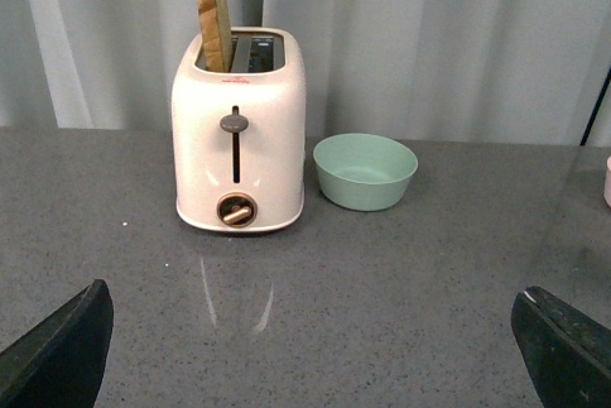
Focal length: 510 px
gripper pushed 30 centimeters where it points... still short of the brown slice? Yes or no? yes
Compute the lateral displacement of the toaster from the center of the fingertips. No need to be exact. 3 centimeters left
Is the toaster still farther away than 60 centimeters along the line the tool tip is pointing? Yes or no? no
